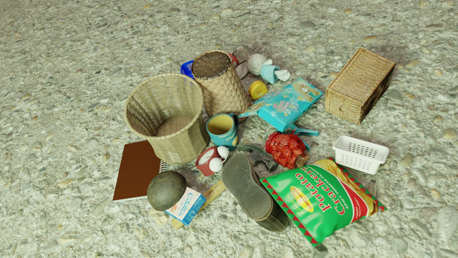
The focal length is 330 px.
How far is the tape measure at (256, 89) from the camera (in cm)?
109.7
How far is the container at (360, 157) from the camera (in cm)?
85.6
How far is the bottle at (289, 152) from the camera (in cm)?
91.9
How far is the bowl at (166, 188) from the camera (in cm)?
92.2
